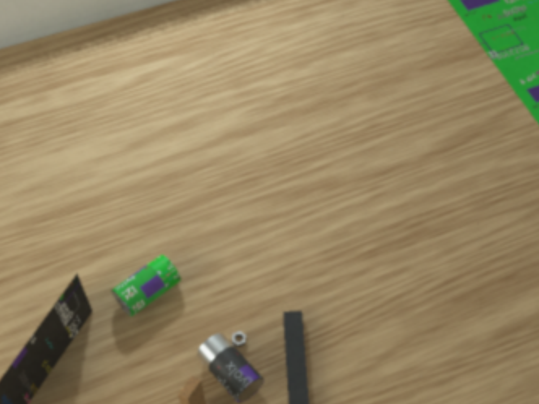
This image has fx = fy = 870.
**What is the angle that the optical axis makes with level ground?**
About 55 degrees.

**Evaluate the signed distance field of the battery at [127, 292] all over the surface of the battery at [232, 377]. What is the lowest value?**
About 7.5 cm.

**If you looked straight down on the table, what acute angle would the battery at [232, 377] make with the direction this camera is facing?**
About 39 degrees.

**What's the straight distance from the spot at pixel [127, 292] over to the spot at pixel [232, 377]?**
About 13.6 cm.

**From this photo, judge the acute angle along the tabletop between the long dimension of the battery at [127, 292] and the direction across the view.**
About 41 degrees.

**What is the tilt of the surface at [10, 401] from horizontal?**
About 90 degrees.

